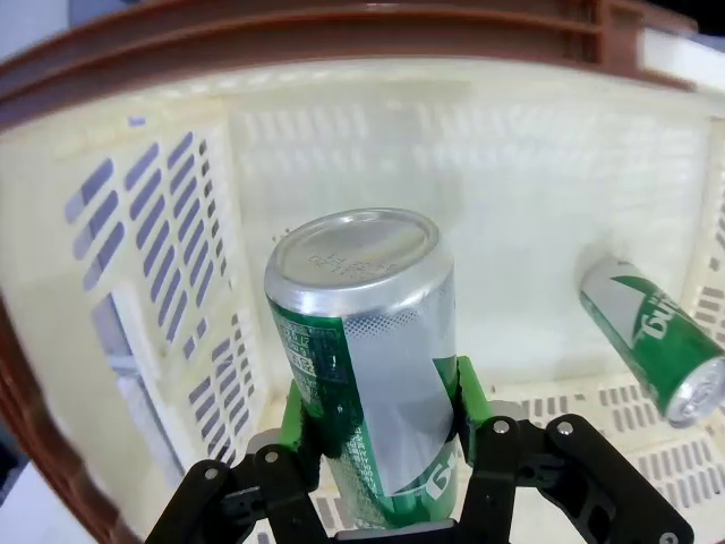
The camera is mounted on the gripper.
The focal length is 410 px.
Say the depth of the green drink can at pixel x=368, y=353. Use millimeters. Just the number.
100
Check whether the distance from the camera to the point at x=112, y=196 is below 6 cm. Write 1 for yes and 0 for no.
0
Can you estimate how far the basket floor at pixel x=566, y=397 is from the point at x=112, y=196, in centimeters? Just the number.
34.1
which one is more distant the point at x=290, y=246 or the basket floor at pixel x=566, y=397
basket floor at pixel x=566, y=397
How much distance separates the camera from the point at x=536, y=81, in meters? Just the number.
0.222
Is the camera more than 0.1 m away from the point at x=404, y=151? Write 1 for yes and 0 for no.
1
